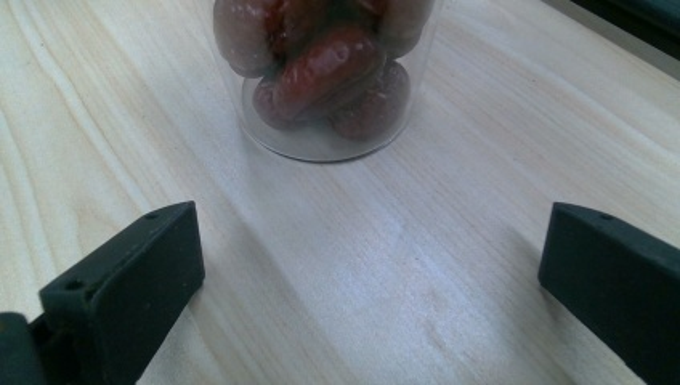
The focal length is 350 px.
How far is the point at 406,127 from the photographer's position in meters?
0.120

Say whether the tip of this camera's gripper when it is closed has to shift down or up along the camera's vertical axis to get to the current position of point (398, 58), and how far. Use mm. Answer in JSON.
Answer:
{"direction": "up", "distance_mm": 42}

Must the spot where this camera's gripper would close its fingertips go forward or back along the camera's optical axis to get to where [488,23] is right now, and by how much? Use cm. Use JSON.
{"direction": "forward", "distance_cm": 3.1}

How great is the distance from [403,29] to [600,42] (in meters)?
0.106

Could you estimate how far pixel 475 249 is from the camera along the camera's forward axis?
3.94 inches

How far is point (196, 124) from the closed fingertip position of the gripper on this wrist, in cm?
6.6

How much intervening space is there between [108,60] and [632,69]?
201mm

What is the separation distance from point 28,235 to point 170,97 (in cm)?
6.1

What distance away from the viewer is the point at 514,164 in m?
0.113

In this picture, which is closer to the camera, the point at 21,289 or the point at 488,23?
the point at 21,289

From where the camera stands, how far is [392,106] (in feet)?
0.340

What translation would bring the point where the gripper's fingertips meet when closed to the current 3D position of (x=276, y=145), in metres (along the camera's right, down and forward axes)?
(-0.029, -0.022, 0.001)

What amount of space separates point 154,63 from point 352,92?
0.087 meters

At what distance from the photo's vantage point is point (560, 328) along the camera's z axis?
90 millimetres

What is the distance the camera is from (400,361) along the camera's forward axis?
87 millimetres

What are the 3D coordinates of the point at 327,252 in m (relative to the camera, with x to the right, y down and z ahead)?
(-0.003, 0.017, 0.100)

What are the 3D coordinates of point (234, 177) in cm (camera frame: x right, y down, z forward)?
(-3.3, -0.5, 11.1)

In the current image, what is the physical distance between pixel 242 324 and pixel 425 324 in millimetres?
48

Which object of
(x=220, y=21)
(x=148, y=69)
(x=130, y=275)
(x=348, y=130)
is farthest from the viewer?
(x=148, y=69)

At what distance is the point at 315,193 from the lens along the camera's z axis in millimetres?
108

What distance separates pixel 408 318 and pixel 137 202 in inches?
3.42

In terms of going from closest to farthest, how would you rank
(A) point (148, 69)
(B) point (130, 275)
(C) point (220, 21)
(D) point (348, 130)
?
(B) point (130, 275) < (C) point (220, 21) < (D) point (348, 130) < (A) point (148, 69)

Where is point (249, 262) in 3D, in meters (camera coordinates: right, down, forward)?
(-0.025, 0.020, 0.098)

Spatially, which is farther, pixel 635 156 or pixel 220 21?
pixel 635 156

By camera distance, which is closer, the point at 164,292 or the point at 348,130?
the point at 164,292

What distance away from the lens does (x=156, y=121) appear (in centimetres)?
12.1

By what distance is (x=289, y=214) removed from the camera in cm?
10.5
